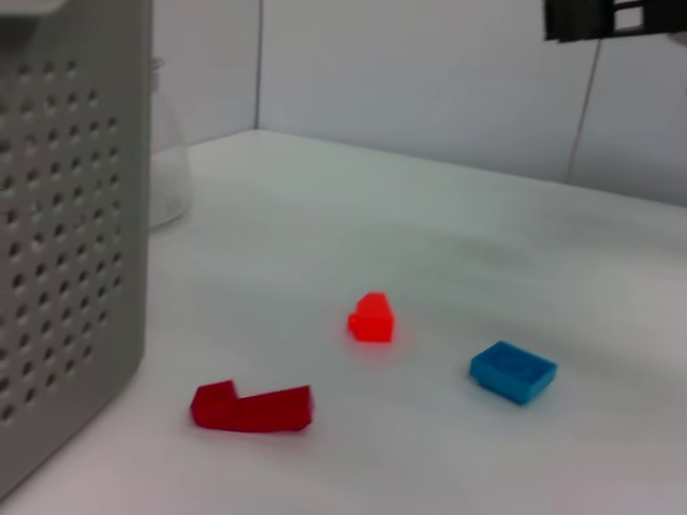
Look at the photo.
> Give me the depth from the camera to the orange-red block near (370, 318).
I'd say 34.9 centimetres.
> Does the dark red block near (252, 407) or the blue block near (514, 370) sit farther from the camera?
The blue block is deeper.
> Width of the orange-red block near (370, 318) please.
2.5 centimetres
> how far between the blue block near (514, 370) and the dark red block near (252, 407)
Estimated: 12.8 centimetres.
